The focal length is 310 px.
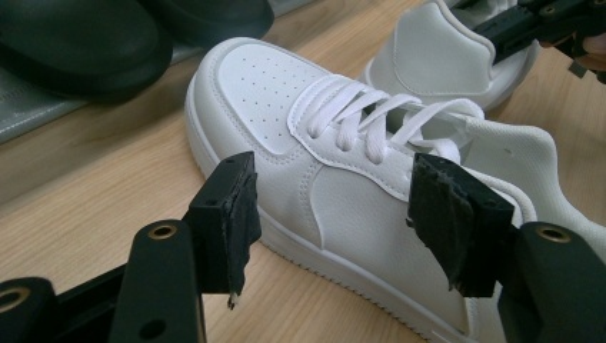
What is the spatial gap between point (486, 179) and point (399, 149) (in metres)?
0.04

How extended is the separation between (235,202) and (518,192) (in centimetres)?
10.9

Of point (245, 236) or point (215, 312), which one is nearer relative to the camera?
point (245, 236)

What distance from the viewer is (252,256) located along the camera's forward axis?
18.2 cm

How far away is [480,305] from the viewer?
123mm

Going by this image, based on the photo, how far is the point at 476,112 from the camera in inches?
5.83

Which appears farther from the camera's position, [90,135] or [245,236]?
[90,135]

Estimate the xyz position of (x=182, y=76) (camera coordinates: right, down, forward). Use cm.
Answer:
(-9.2, -7.2, 23.5)

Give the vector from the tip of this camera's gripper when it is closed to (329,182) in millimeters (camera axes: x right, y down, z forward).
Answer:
(3, 3, 38)

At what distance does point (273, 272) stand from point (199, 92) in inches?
4.39

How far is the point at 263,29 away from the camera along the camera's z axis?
0.24m

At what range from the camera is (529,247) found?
0.207 ft

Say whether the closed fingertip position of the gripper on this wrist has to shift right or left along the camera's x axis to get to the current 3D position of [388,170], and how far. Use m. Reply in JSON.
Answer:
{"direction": "right", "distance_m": 0.028}

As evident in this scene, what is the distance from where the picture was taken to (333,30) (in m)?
0.32

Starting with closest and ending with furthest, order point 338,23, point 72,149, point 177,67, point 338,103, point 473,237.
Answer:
point 473,237, point 338,103, point 72,149, point 177,67, point 338,23

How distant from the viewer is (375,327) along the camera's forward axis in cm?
18.0

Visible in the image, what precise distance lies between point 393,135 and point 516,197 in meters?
0.06

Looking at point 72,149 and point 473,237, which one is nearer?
point 473,237

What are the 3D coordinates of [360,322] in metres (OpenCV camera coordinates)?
(0.033, 0.087, 0.179)

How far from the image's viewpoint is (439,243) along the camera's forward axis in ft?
0.28

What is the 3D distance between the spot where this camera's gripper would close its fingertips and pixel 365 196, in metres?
0.04

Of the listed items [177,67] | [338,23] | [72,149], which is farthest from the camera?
[338,23]

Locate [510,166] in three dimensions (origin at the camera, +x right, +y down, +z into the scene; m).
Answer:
(0.098, -0.002, 0.146)

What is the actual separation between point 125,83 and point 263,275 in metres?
0.14

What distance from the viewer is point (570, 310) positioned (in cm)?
5.0

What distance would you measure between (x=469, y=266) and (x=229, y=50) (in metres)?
0.16

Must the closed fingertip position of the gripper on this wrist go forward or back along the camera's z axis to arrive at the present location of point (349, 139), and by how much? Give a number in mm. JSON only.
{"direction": "forward", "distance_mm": 34}
